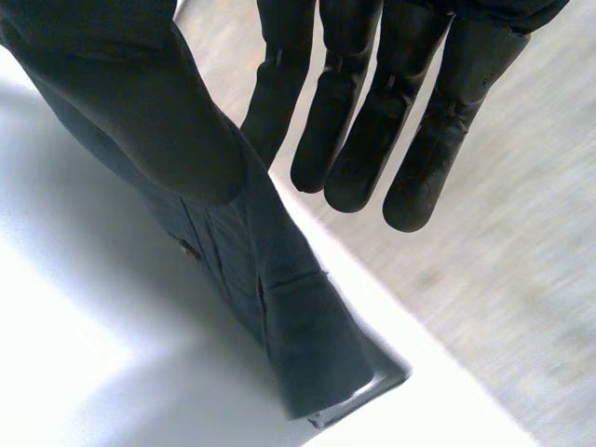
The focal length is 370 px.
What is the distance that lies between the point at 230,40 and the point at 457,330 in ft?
2.309

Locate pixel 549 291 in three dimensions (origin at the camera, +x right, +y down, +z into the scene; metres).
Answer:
(0.353, 0.098, 0.503)

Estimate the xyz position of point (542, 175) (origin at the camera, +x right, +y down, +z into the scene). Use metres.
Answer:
(0.344, -0.062, 0.505)

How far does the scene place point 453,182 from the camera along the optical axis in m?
0.562

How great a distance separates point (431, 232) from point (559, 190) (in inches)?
6.98

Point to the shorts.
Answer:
(231, 244)

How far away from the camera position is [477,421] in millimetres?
486

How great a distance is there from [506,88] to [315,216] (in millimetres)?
359

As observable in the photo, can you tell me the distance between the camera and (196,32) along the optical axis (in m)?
0.817

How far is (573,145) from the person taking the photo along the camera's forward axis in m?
0.487

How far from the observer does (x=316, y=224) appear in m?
0.672

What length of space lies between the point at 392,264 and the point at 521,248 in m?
0.187

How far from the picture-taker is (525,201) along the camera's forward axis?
1.691 ft

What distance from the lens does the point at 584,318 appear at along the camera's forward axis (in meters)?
0.484

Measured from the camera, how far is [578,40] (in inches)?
19.01
